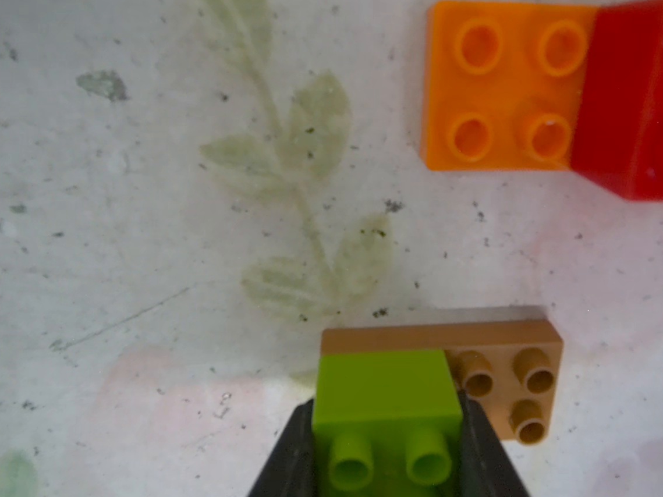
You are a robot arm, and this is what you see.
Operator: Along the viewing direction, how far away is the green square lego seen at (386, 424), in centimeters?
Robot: 8.1 centimeters
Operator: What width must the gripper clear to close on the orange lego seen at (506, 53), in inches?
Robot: 1.3 inches
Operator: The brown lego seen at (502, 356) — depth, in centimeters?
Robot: 10.3 centimeters
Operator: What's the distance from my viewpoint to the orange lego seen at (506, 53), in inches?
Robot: 3.0 inches
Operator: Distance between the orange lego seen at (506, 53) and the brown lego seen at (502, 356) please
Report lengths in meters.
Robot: 0.070 meters
